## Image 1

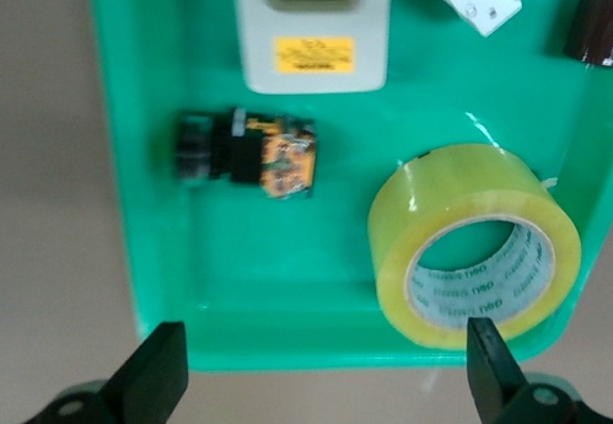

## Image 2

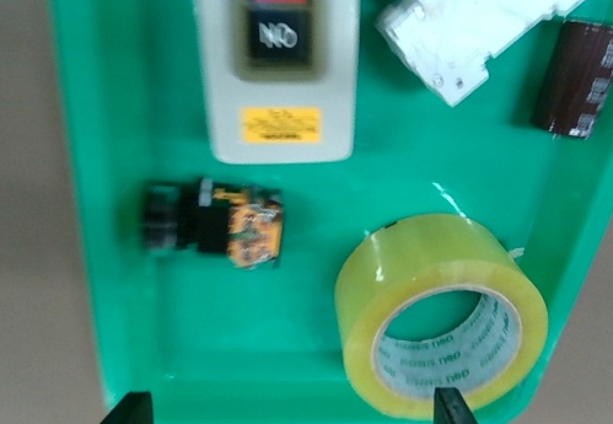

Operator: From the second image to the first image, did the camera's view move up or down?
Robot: Down
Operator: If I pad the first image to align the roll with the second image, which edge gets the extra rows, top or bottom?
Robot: Top
